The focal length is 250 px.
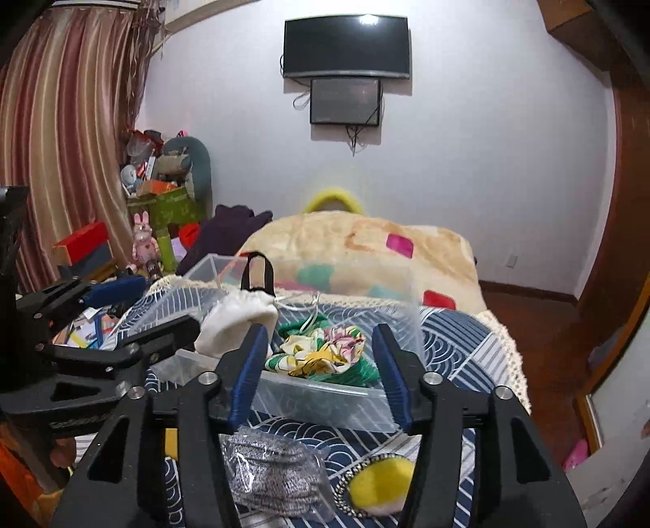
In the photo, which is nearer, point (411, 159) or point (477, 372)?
point (477, 372)

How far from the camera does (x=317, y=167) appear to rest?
1.442 metres

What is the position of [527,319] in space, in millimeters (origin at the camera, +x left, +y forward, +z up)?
(-1417, 1244, -331)

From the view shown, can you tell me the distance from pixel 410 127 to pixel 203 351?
1463mm

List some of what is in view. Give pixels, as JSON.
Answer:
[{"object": "yellow puff", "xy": [380, 483]}, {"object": "silver mesh packet", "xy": [276, 475]}]

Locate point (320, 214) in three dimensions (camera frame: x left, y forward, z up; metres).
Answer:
(-0.008, 0.826, 0.185)

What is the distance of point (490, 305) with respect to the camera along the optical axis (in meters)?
1.405

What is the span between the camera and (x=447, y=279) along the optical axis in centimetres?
61.3

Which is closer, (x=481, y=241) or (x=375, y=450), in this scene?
(x=375, y=450)

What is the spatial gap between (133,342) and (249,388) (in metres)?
0.071

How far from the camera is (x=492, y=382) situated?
18.4 cm

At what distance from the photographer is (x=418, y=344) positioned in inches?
6.74

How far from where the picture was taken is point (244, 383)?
0.073 metres

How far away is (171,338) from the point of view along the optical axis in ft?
0.359

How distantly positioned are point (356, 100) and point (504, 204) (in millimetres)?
1096

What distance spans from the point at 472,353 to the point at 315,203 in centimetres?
142.8

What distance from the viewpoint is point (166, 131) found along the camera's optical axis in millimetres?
1507

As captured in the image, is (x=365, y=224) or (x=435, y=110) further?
(x=435, y=110)
